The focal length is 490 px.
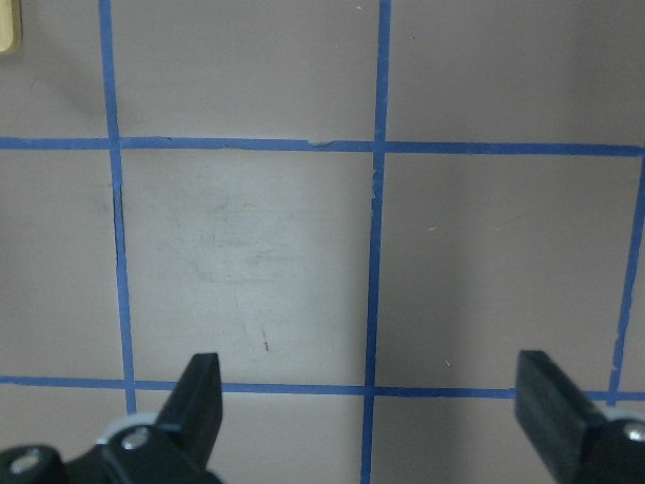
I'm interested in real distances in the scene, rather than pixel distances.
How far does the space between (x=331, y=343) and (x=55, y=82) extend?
0.342 meters

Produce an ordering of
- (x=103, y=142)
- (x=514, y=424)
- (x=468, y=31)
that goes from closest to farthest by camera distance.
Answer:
(x=468, y=31) < (x=103, y=142) < (x=514, y=424)

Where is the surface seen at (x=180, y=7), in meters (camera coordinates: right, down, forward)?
(-0.120, -0.198, 0.419)

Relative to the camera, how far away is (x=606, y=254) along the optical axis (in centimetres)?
44.8

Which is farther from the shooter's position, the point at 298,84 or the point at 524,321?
the point at 524,321

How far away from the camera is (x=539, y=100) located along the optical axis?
1.387ft

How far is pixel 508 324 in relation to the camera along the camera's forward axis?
18.31 inches

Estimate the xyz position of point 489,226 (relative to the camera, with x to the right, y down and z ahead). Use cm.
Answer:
(15.2, -1.4, 44.7)

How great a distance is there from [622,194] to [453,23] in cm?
21.4

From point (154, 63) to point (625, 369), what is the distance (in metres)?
0.521

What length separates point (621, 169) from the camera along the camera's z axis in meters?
0.432

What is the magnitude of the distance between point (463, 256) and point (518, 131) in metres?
0.121

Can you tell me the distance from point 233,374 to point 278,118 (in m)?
0.249

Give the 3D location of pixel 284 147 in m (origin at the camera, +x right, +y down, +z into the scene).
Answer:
(-0.034, -0.084, 0.439)

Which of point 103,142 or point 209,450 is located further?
point 103,142

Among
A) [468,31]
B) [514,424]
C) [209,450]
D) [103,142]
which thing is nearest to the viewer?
[209,450]

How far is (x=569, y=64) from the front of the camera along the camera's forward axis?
416 millimetres

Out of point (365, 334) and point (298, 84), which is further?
point (365, 334)

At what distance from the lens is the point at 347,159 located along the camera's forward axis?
0.439 meters

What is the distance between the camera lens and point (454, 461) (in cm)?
49.7

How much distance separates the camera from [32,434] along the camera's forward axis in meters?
0.507

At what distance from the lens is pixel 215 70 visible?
0.428 m

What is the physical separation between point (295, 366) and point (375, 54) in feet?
0.975
